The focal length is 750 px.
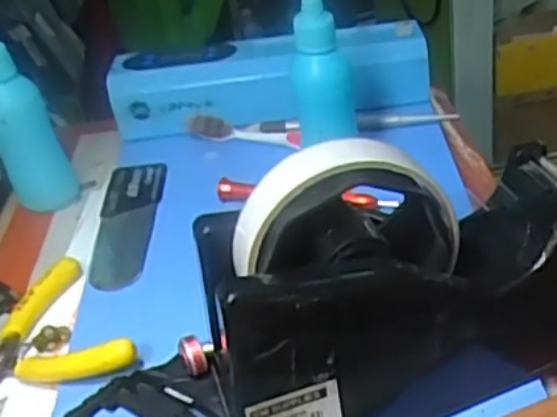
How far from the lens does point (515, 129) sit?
1079mm

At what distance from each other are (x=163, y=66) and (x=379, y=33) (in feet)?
0.48

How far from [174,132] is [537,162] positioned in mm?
281

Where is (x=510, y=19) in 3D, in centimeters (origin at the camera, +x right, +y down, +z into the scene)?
(31.1, -25.3, 99.3)

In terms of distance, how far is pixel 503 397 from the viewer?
294mm

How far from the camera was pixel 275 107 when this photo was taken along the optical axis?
0.51 m

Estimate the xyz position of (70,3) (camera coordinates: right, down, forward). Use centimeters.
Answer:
(-28.2, -28.2, 114.2)

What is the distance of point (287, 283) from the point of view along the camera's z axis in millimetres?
252

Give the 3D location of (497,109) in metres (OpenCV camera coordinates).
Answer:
(0.309, -0.139, 1.036)

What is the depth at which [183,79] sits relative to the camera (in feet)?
1.69

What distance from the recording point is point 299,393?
0.27m

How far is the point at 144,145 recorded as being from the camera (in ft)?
1.71

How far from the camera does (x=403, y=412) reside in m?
0.31

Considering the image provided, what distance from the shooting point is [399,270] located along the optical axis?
261 millimetres
